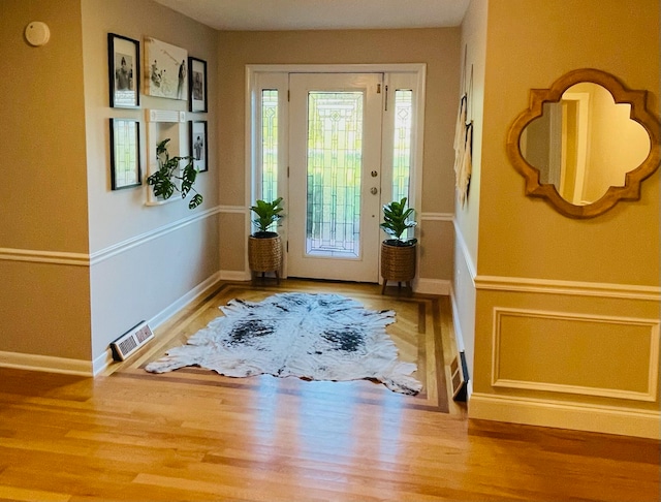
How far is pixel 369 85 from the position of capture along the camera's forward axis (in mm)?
5562

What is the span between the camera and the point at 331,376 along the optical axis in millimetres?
3729

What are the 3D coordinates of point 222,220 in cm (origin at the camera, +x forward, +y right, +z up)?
(592, -102, 29)

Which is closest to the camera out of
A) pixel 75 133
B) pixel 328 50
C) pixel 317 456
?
pixel 317 456

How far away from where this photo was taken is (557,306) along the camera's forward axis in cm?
309

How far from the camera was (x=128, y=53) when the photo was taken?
3.93 meters

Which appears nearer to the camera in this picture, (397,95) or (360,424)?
(360,424)

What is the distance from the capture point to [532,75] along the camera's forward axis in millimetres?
2957

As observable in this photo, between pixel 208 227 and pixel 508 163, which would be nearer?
pixel 508 163

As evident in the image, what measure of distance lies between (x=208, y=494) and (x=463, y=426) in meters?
1.33

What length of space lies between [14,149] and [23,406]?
1.44m

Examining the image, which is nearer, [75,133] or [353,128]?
[75,133]

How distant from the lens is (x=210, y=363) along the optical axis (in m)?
3.90

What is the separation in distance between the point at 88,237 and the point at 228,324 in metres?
1.39

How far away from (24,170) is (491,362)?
279 centimetres

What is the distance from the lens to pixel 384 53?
213 inches

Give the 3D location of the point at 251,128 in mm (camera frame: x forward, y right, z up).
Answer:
(5750, -725, 1123)

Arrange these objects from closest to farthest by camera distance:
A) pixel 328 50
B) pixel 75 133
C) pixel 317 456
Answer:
pixel 317 456, pixel 75 133, pixel 328 50

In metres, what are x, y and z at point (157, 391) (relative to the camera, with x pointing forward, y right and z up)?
(3.49, -0.96, -0.79)

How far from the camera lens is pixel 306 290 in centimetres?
567

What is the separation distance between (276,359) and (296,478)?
1.37 meters

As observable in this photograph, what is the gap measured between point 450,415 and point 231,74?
3.75 meters

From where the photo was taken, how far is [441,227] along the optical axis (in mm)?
5574
